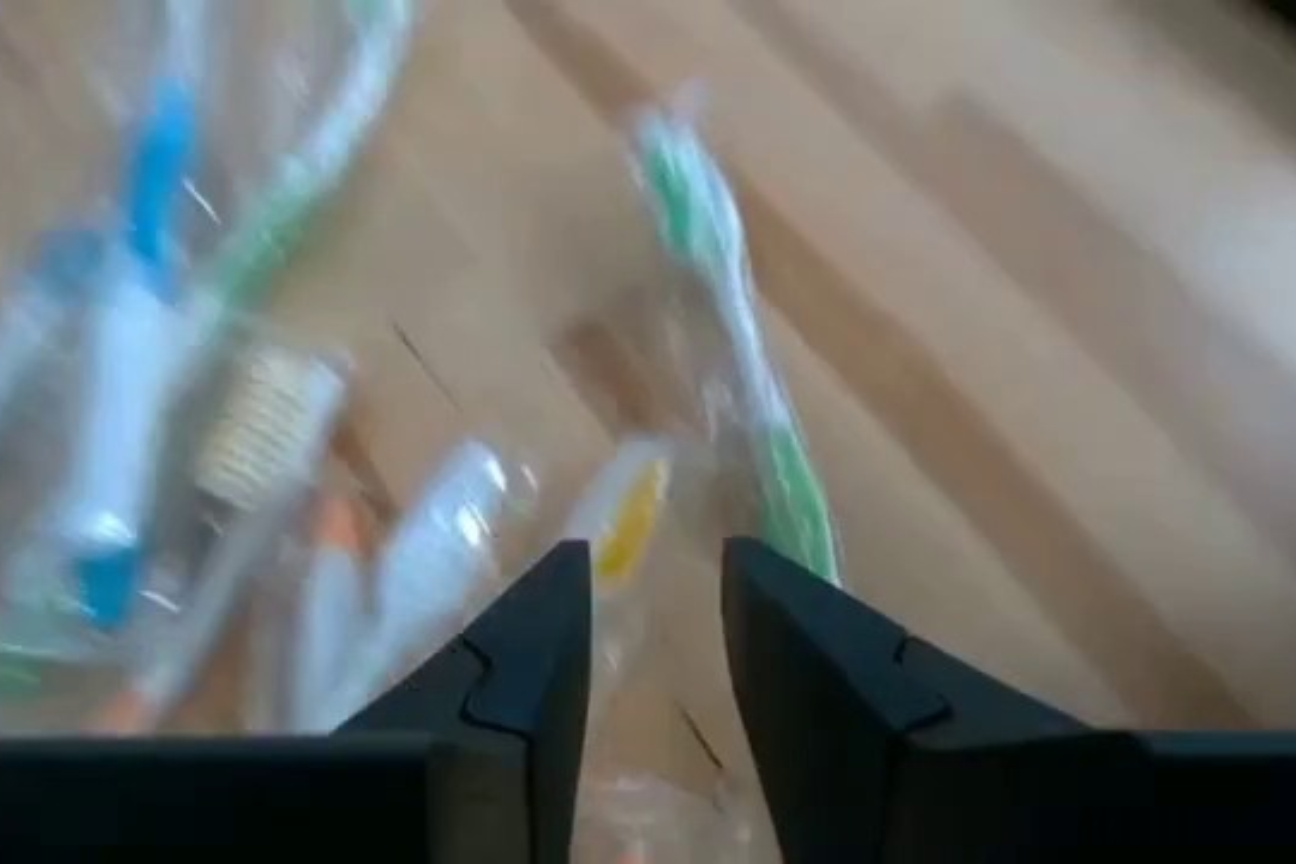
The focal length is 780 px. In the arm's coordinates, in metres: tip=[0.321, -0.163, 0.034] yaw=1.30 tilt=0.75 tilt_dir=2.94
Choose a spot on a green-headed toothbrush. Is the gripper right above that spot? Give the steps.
Green-headed toothbrush: at (750, 361)
Where the gripper would land: (664, 608)
Error right in the picture: about 0.020 m
Error up in the picture: about 0.049 m
Picture right, in the arm's axes = (cos(yaw), sin(yaw)) = (cos(1.30), sin(1.30)) = (0.267, 0.964)
Picture up, in the arm's axes = (-sin(yaw), cos(yaw)) = (-0.964, 0.267)
Move = error right * picture right + error up * picture up = 0.020 * (0.267, 0.964) + 0.049 * (-0.964, 0.267) = (-0.042, 0.032) m
Goal = tip + move = (0.321, -0.163) + (-0.042, 0.032) = (0.279, -0.131) m
Distance to move = sqrt((-0.042)^2 + 0.032^2) = 0.053 m
Lined up (within 0.02 m)? 0.053 >= 0.02, so no
